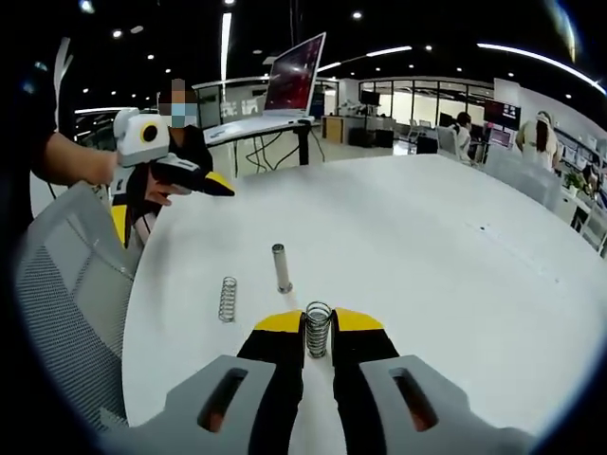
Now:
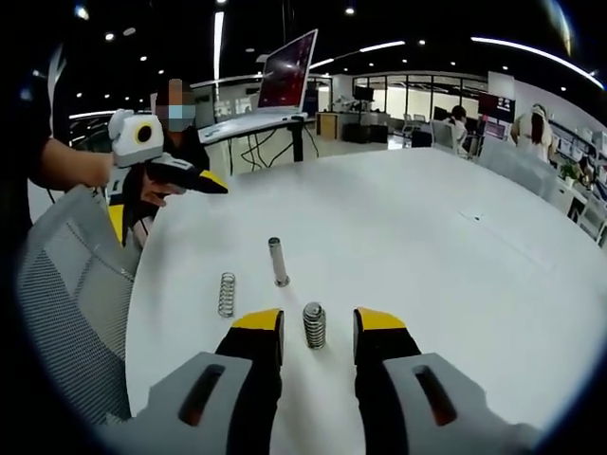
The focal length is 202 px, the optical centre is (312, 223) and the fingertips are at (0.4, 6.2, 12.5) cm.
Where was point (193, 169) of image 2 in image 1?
[199, 170]
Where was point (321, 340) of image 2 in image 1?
[322, 348]
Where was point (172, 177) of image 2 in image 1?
[177, 178]
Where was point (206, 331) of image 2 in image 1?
[206, 335]
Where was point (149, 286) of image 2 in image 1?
[150, 286]
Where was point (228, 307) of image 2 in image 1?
[229, 312]
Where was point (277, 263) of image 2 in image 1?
[280, 270]
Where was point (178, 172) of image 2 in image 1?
[184, 173]
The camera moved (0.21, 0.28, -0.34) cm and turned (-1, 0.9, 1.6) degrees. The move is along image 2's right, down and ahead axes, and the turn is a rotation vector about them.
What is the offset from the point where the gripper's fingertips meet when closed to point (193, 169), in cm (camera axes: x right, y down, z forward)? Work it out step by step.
Same point in image 1: (199, 170)
Lens distortion: too large to triangulate
Depth: about 23.0 cm
Right of the camera: about -16.0 cm
Down from the camera: about -7.3 cm
From the fingertips = (right, down, depth) - fingertips = (-16.0, -7.3, 23.0) - (0.4, 6.2, 12.5) = (-16.4, -13.5, 10.5) cm
Between the fingers? no
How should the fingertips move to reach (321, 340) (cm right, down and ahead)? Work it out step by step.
Same point in image 1: (322, 348)
Lens distortion: too large to triangulate
Depth: about 14.2 cm
Right of the camera: about 0.7 cm
Down from the camera: about 9.4 cm
From the fingertips = (right, down, depth) - fingertips = (0.7, 9.4, 14.2) - (0.4, 6.2, 12.5) = (0.3, 3.2, 1.7) cm
Between the fingers? no
